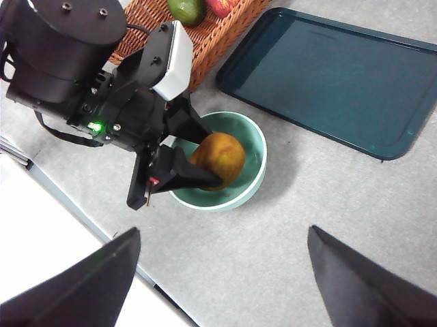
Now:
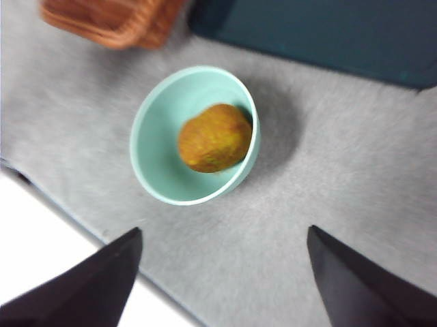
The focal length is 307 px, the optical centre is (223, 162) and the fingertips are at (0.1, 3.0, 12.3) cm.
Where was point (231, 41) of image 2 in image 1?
[247, 100]
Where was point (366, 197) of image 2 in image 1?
[336, 232]
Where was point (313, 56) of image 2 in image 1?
[309, 122]
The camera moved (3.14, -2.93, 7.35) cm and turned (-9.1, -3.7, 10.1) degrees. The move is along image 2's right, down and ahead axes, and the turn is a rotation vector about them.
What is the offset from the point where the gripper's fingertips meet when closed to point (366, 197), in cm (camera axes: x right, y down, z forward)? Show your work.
In image 1: (336, 232)
Lens distortion: small
With the camera's turn undone = (336, 232) rotated by (9.1, 3.7, -10.1) degrees = (363, 161)
Disparity in y = 161 - 197 = -36 px
Pixels from centre = 161 - 162 = -1 px
Depth = (focal length * move down - pixels from centre * move ahead) / disparity = (307 * (-2.93) - (-1) * 7.35) / (-36) = (-899.51 - (-7.35)) / (-36) = -892.16 / (-36) = 24.8 cm
Right of the camera: about 11.4 cm
Down from the camera: about 2.8 cm
From the fingertips = (right, down, depth) - fingertips = (11.4, 2.8, 24.8) - (0.1, 3.0, 12.3) = (11.3, -0.2, 12.5) cm
Between the fingers? no
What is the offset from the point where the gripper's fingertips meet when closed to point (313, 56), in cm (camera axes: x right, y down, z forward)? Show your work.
In image 1: (309, 122)
Lens distortion: small
With the camera's turn undone = (309, 122) rotated by (9.1, 3.7, -10.1) degrees = (321, 52)
Disparity in x = 321 - 313 = 8 px, too small to triangulate
Depth: about 28.1 cm
Right of the camera = (x - centre x) * depth / focal length = (313 - 223) * 28.1 / 307 = 8.2 cm
Down from the camera = (y - centre y) * depth / focal length = (56 - 162) * 28.1 / 307 = -9.7 cm
From the fingertips = (right, down, depth) - fingertips = (8.2, -9.7, 28.1) - (0.1, 3.0, 12.3) = (8.1, -12.7, 15.8) cm
Between the fingers? no
